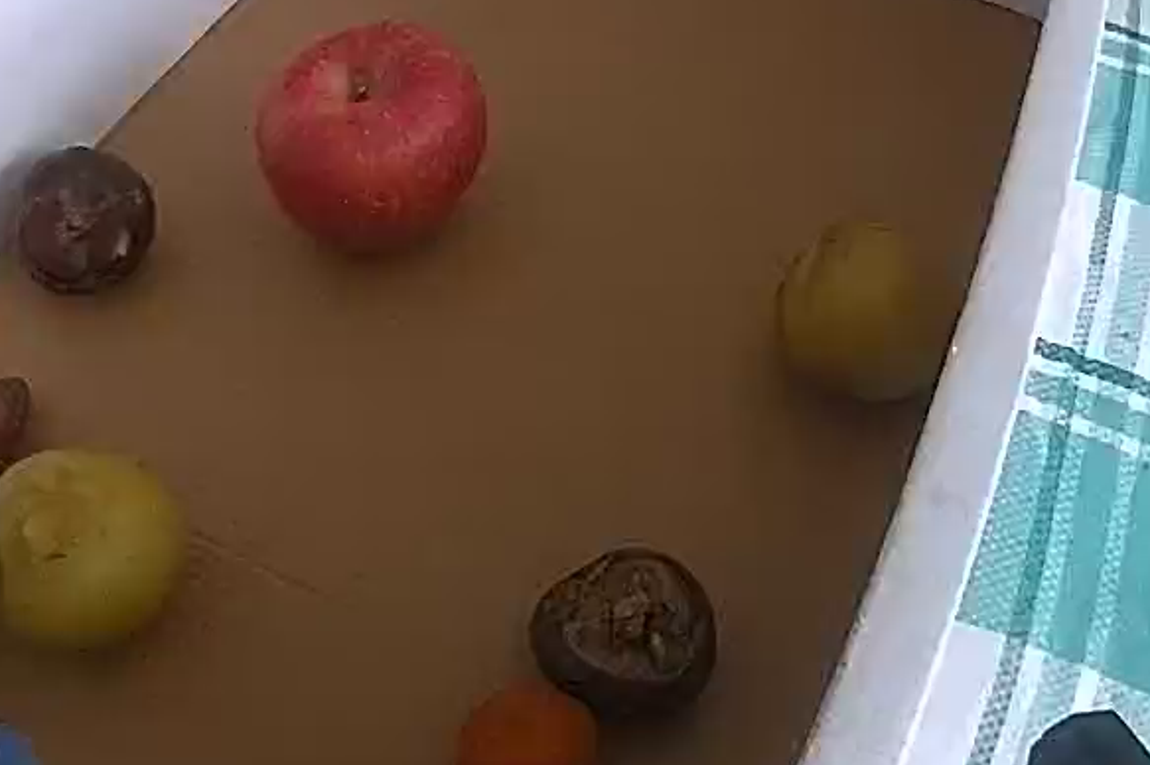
<question>On a crowded shelf, which would be easier to squeeze into a gap, the red apple or the small orange at [521, 752]?</question>
<answer>the small orange</answer>
<question>Say the red apple is blown leftward. Does it drift toward the middle or the edge of the image?</question>
<answer>the edge</answer>
<question>Would the left arm have the shorter reach to the red apple, if arms stood at the photo's left and right edges?</question>
<answer>yes</answer>
<question>If you read the image row by row starting at the bottom edge, which of the small orange at [521, 752] or the red apple comes up first?</question>
<answer>the small orange</answer>
